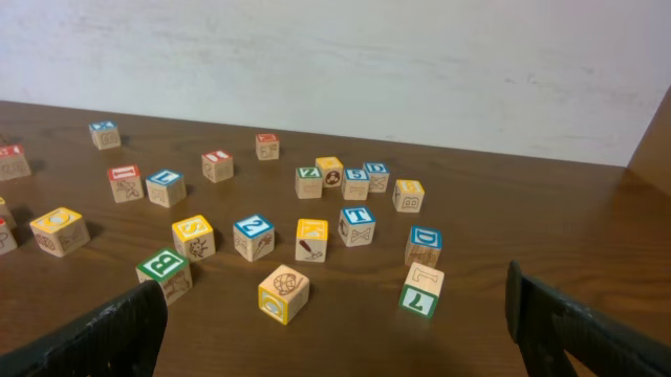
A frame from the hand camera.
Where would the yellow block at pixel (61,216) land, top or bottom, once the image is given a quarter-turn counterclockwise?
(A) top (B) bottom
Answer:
B
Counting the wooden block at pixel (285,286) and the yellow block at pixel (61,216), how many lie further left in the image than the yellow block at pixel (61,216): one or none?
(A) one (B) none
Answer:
B
